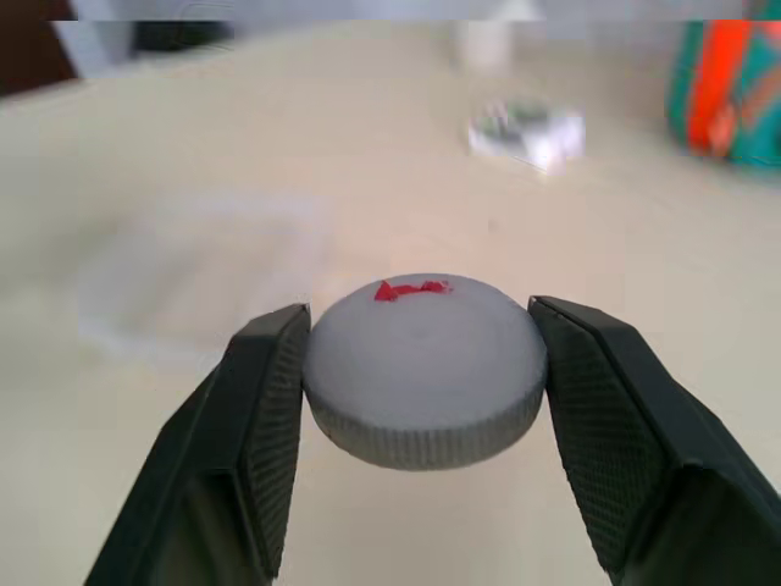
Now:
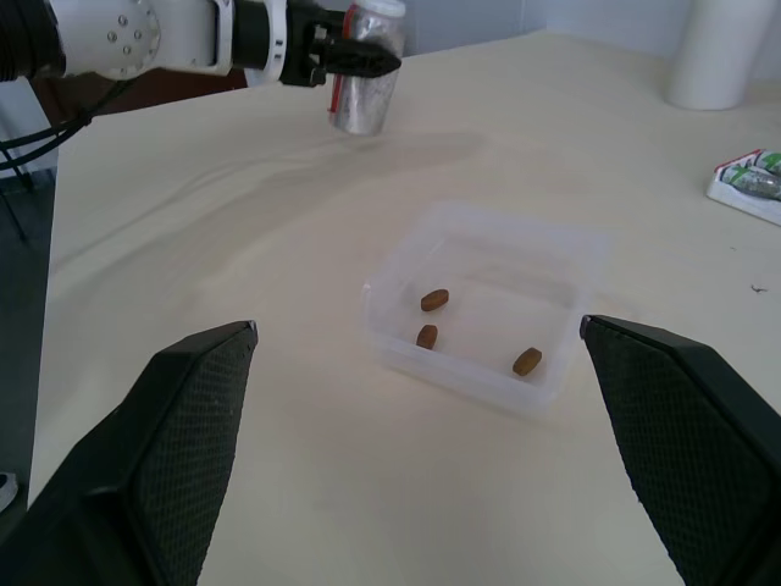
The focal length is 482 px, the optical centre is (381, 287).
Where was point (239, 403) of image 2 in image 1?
on the gripper
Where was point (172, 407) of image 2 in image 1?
on the gripper
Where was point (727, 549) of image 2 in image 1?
on the gripper
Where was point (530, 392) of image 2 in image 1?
hidden
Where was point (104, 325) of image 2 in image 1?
out of view
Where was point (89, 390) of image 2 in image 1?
out of view
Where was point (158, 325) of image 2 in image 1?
out of view
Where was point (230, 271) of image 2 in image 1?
out of view
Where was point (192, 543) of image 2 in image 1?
on the gripper
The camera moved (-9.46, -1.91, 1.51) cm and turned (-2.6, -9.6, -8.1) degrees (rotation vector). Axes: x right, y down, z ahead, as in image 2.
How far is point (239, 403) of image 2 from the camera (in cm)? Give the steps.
In image 1: it moves with the camera, so can't triangulate
Depth ≈ 9.0 cm
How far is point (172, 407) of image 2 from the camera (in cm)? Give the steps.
In image 1: it moves with the camera, so can't triangulate
Depth ≈ 6.4 cm
